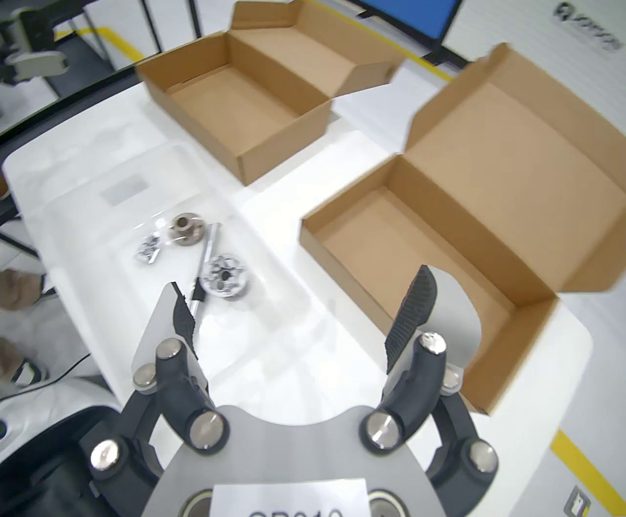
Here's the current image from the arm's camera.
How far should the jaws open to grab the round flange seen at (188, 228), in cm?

roughly 5.4 cm

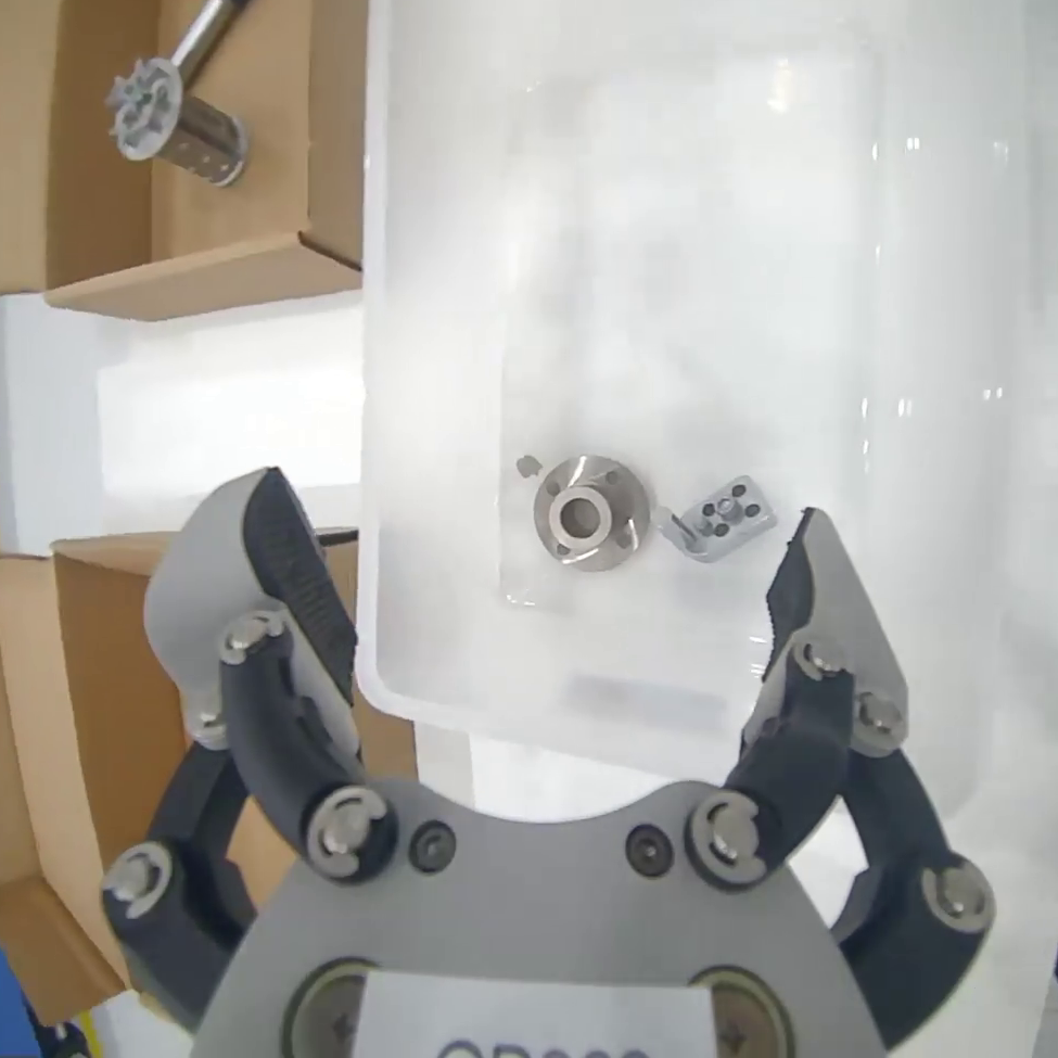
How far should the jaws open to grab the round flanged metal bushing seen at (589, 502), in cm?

roughly 5.3 cm

